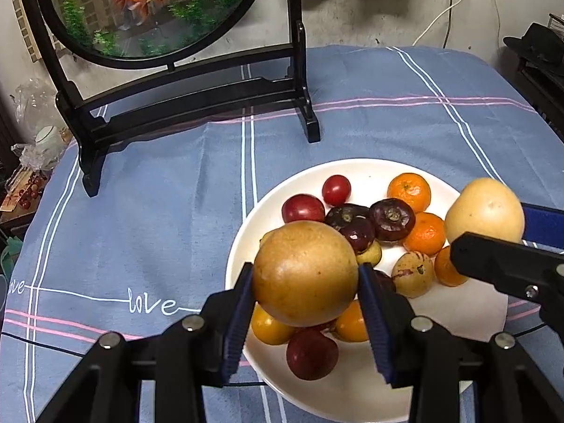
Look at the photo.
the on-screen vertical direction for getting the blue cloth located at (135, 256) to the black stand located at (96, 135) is up
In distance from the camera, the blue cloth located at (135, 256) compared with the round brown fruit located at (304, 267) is farther.
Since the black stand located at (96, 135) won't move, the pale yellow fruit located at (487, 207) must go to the left in the image to meet it.
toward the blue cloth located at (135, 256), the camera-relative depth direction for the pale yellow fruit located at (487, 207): farther
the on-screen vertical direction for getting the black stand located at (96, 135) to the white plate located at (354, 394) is down
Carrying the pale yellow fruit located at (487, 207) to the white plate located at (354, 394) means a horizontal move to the left in the frame.
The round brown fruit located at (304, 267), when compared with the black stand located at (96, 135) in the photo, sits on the right.
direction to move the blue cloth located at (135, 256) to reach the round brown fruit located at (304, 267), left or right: right
